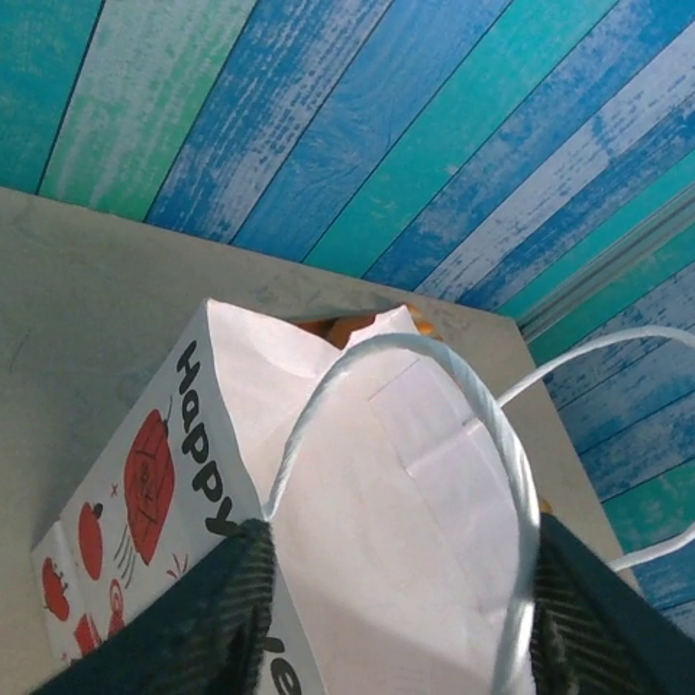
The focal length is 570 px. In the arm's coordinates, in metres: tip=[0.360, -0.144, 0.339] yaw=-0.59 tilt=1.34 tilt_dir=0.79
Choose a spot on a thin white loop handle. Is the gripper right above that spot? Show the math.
Thin white loop handle: at (495, 420)
Going straight down, the gripper lands: below the picture
Error right in the picture ≈ 0.004 m
Error up in the picture ≈ 0.014 m
Picture right, in the arm's axes = (cos(yaw), sin(yaw)) = (cos(-0.59), sin(-0.59)) = (0.831, -0.556)
Picture up, in the arm's axes = (-sin(yaw), cos(yaw)) = (0.556, 0.831)
Move = error right × picture right + error up × picture up = 0.004 × (0.831, -0.556) + 0.014 × (0.556, 0.831) = (0.011, 0.009) m
Target = tip + move = (0.360, -0.144) + (0.011, 0.009) = (0.371, -0.135) m
Distance to move = √(0.011² + 0.009²) = 0.014 m
Lined up (within 0.02 m)? 0.014 < 0.02, so yes
